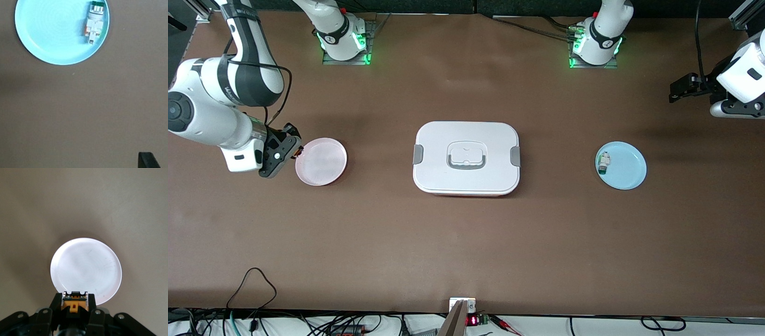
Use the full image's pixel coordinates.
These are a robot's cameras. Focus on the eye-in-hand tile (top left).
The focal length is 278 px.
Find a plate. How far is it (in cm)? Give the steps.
Location: (62, 18)
Edges: (14, 18), (109, 18)
Size in the image = 109 − 14 = 95 px
Actual size ≈ 18.8 cm
Depth = focal length × actual size ÷ size in the image = 278 × 18.8 ÷ 95 = 55.0 cm
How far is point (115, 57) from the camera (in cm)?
57.8
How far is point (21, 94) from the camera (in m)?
0.606
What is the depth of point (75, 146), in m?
0.641
